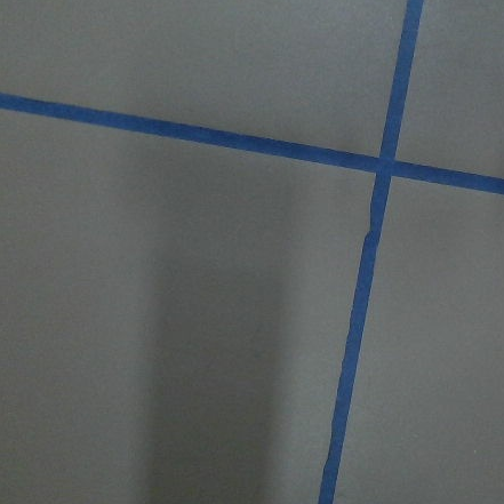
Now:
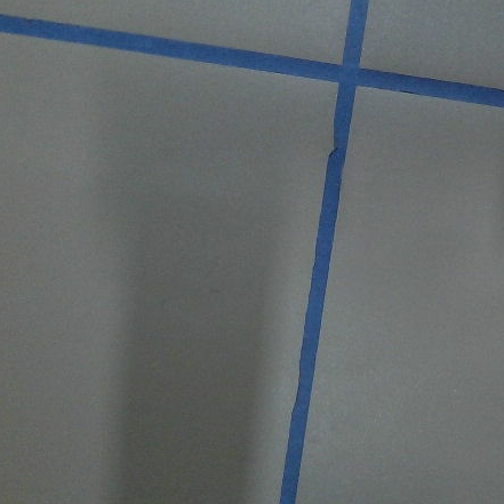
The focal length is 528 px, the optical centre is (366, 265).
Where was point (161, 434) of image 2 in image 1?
[203, 486]
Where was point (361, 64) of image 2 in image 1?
[397, 157]
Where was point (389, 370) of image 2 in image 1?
[414, 432]
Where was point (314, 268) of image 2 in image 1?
[349, 337]
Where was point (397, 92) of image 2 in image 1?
[428, 182]
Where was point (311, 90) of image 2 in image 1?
[351, 179]
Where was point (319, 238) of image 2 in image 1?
[354, 310]
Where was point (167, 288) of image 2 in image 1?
[214, 352]
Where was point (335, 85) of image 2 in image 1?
[372, 175]
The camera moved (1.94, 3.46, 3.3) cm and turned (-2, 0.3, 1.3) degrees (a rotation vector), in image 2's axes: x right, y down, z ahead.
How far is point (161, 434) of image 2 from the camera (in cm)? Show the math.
Match in image 1: (203, 486)
Lens distortion: small
With the camera's turn undone = (203, 486) rotated by (2, -0.3, -1.3) degrees = (207, 469)
Shift in x = 207 - 161 = 46 px
Pixels from centre = 207 - 366 = -159 px
Depth = (focal length * move right - pixels from centre * move ahead) / shift = (528 * 1.94 - (-159) * 3.3) / 46 = (1024.32 - (-524.7)) / 46 = 1549.02 / 46 = 33.7 cm
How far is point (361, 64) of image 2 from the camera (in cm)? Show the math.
Match in image 1: (397, 157)
Lens distortion: small
With the camera's turn undone = (397, 157) rotated by (2, -0.3, -1.3) degrees = (392, 137)
Shift in y = 137 - 64 = 73 px
Pixels from centre = 137 - 265 = -128 px
Depth = (focal length * move down - pixels from centre * move ahead) / shift = (528 * 3.46 - (-128) * 3.3) / 73 = (1826.88 - (-422.4)) / 73 = 2249.28 / 73 = 30.8 cm
